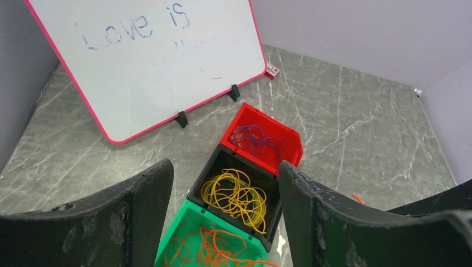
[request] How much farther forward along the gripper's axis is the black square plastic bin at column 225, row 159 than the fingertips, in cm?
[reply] 17.8 centimeters
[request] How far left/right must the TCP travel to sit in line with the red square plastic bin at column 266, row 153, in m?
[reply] 0.076 meters right
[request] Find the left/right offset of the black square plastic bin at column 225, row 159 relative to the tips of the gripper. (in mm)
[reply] 16 millimeters left
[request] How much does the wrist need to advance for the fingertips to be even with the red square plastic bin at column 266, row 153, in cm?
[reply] 24.4 centimeters
